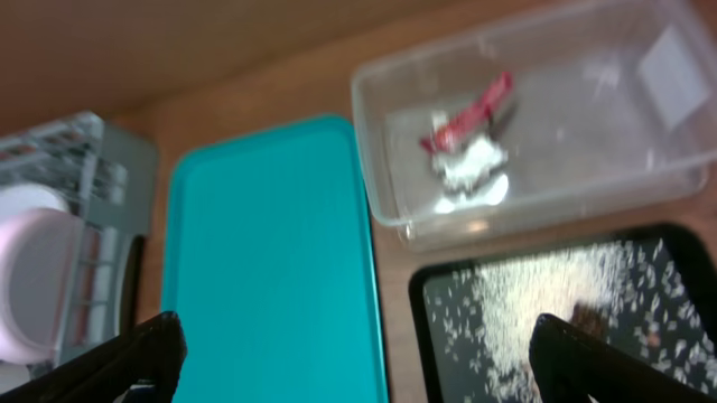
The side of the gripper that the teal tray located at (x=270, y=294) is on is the left.
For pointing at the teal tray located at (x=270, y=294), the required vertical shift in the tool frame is down.
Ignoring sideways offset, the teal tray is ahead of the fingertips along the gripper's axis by 304 mm.
